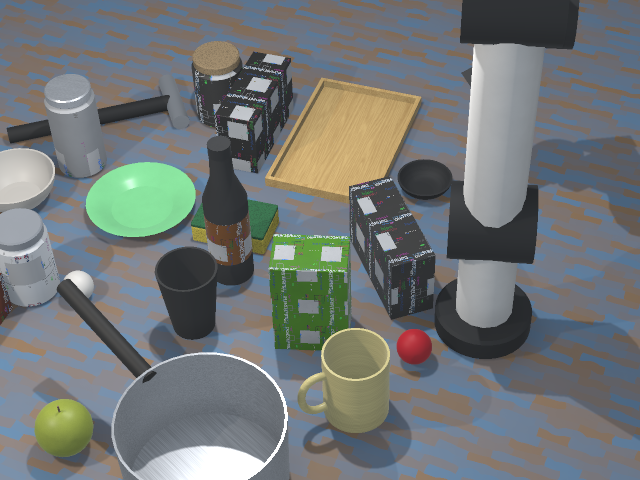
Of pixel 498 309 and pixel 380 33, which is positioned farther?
pixel 380 33

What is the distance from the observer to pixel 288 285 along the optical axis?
155.2cm

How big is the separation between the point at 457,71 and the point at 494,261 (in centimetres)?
60.7

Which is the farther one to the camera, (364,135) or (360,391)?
(364,135)

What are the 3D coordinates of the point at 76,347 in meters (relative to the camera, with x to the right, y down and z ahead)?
(-0.322, 0.142, 1.652)

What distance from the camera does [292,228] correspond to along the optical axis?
1801 millimetres

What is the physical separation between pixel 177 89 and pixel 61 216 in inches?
12.15

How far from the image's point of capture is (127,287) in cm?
172.7

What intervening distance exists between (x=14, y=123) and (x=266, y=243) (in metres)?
0.504

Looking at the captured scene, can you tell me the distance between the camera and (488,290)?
1561 mm

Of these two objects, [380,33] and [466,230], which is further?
[380,33]

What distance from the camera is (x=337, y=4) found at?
2.197m

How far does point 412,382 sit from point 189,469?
30.4cm

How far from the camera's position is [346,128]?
1951 mm

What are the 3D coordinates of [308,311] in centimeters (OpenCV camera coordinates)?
(-1.5, 9.0, 158.3)

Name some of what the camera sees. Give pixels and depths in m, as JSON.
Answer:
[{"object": "bowl", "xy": [424, 179], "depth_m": 1.861}, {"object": "tray", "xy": [343, 139], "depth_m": 1.933}]

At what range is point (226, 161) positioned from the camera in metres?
1.589

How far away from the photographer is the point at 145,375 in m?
1.470
